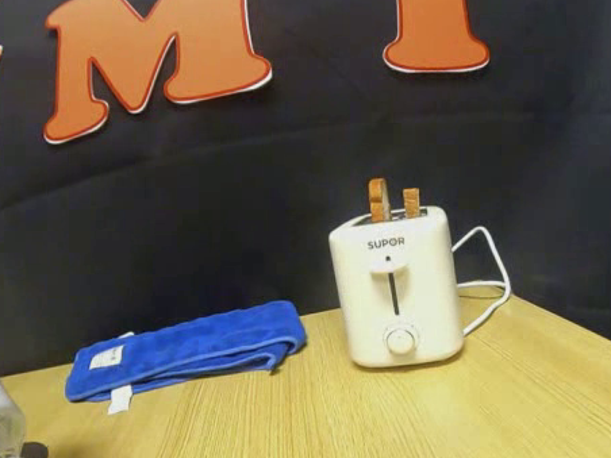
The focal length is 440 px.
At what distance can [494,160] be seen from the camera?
0.651 metres

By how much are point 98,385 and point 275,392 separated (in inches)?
10.85

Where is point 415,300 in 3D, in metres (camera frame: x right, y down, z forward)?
(0.110, 0.080, 0.418)

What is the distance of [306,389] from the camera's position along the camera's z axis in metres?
0.432

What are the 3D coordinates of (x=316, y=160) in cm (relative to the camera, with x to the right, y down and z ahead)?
(1.4, -11.9, 65.8)

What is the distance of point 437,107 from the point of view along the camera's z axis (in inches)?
25.12

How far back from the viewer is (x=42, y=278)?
0.668 meters

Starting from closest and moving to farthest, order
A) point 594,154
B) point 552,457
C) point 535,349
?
1. point 552,457
2. point 535,349
3. point 594,154

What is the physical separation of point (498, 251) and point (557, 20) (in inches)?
19.30

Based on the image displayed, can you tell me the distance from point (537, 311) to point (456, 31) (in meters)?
0.507

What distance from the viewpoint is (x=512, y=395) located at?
313 millimetres

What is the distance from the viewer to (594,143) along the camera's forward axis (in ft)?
1.978

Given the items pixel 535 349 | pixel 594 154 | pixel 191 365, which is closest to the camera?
pixel 535 349

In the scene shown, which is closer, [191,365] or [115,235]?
[191,365]

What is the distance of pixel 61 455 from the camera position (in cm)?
34.9

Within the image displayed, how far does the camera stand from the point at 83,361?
608mm

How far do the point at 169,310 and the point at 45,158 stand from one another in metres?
0.373

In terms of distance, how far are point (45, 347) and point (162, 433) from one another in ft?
1.522

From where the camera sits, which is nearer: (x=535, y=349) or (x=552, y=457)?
(x=552, y=457)

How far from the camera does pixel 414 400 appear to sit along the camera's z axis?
1.144 ft

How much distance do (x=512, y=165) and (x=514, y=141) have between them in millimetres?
47

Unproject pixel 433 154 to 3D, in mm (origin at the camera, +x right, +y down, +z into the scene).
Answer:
(193, -138, 655)

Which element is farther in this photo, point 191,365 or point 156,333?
point 156,333
